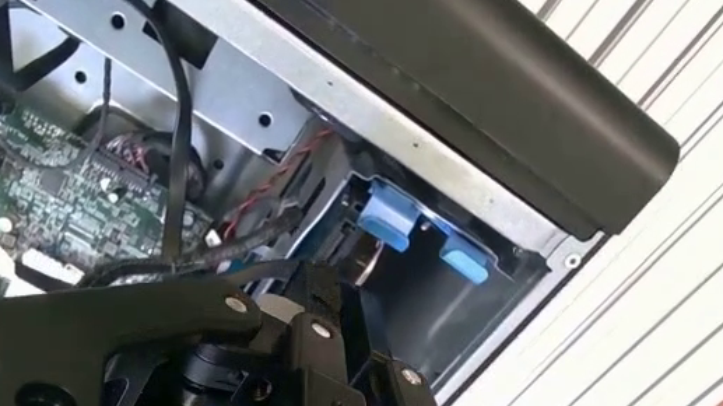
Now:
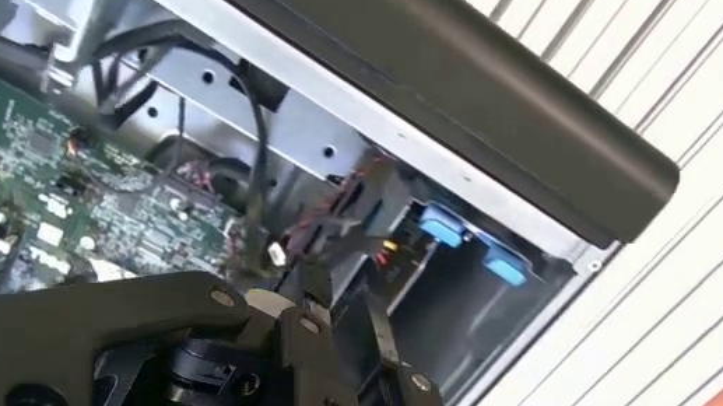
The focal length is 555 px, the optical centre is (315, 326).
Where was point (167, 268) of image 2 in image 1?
[98, 256]
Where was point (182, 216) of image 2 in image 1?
[112, 197]
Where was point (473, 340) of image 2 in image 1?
[431, 349]
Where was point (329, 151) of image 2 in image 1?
[265, 120]
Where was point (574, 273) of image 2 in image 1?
[547, 270]
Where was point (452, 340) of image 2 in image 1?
[408, 348]
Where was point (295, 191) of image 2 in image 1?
[244, 174]
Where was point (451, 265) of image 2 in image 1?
[413, 262]
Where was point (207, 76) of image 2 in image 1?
[117, 19]
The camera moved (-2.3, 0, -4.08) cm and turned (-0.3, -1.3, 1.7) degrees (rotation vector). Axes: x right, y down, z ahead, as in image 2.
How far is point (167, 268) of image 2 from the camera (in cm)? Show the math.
Match in image 1: (98, 256)
Lens distortion: small
Without the rotation = (98, 256) rotated by (0.3, 1.3, -1.7) degrees = (110, 260)
Disparity in x = 110 - 167 = -57 px
Pixels from centre = 110 - 315 = -205 px
Depth = (focal length · move right - pixels from centre · move ahead) / disparity = (555 · (-2.3) - (-205) · (-4.08)) / (-57) = (-1276.5 - 836.4) / (-57) = -2112.9 / (-57) = 37.1 cm
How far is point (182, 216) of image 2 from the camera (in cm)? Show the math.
Match in image 1: (112, 197)
Lens distortion: small
Without the rotation = (112, 197) rotated by (0.3, 1.3, -1.7) degrees = (122, 201)
Disparity in x = 122 - 182 = -60 px
Pixels from centre = 122 - 315 = -193 px
Depth = (focal length · move right - pixels from centre · move ahead) / disparity = (555 · (-2.3) - (-193) · (-4.08)) / (-60) = (-1276.5 - 787.44) / (-60) = -2063.94 / (-60) = 34.4 cm
